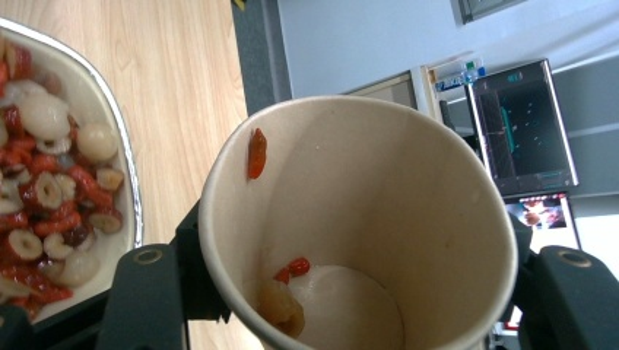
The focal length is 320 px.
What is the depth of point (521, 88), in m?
1.489
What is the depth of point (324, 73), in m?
1.537
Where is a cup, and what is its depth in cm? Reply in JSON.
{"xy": [373, 200], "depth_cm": 13.0}
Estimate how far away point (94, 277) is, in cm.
16.0
